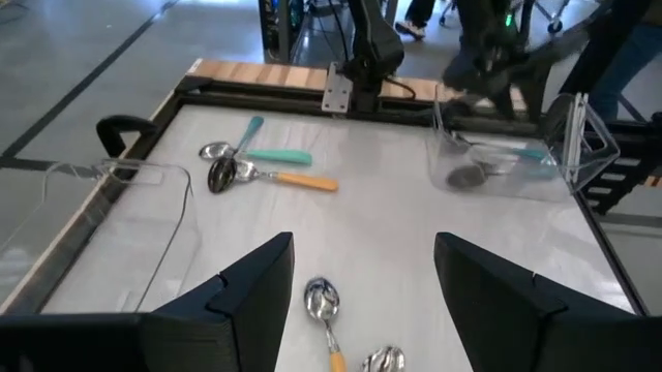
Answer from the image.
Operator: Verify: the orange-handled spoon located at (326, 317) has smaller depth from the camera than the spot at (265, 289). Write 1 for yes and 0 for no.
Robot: 0
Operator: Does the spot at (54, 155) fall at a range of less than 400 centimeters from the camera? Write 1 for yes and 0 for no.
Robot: 1
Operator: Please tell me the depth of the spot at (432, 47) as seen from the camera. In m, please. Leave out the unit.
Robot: 2.60
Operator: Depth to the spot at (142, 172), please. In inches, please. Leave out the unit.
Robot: 22
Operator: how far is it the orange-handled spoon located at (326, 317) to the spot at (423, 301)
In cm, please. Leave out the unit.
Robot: 13
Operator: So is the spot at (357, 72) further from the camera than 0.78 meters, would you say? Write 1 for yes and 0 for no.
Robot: 0
